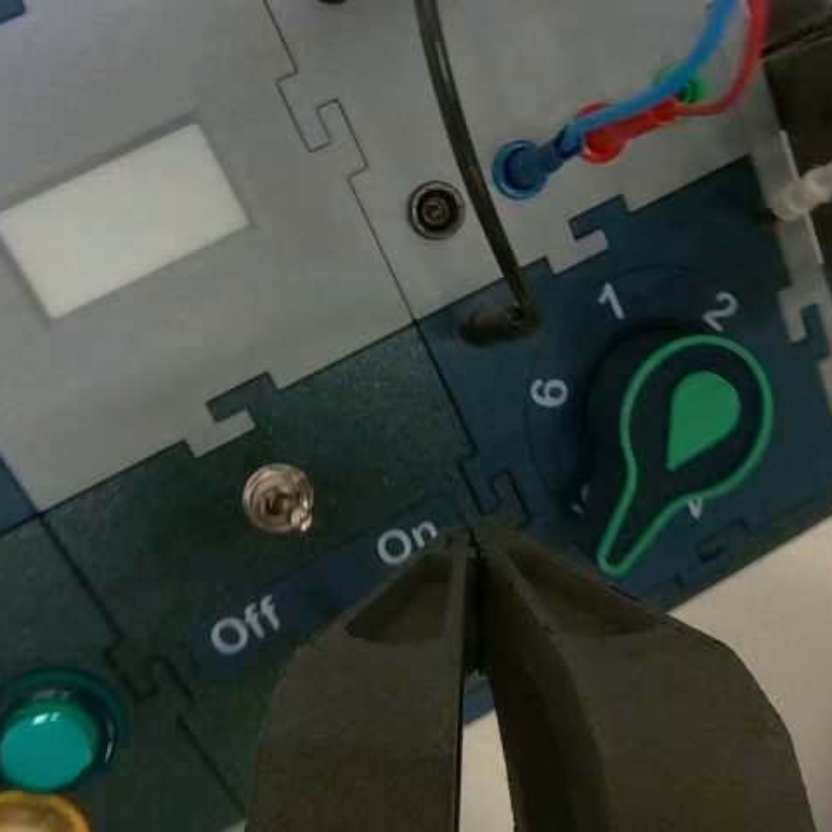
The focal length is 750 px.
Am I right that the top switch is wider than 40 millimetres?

no

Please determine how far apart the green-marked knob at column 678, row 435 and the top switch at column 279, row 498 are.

99 millimetres

